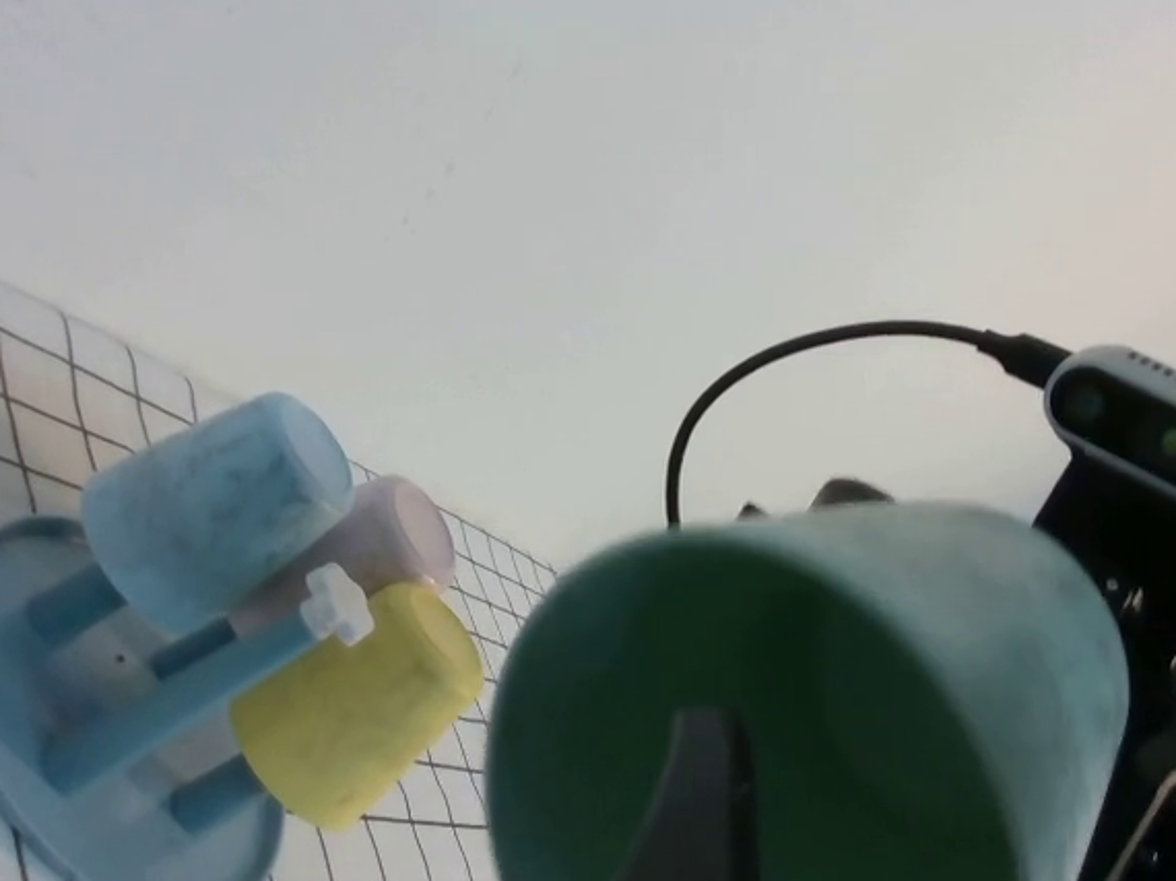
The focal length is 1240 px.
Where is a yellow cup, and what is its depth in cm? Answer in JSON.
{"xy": [331, 729], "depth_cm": 49.7}
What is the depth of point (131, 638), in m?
0.575
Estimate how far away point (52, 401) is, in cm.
64.6
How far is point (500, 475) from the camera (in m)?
1.002
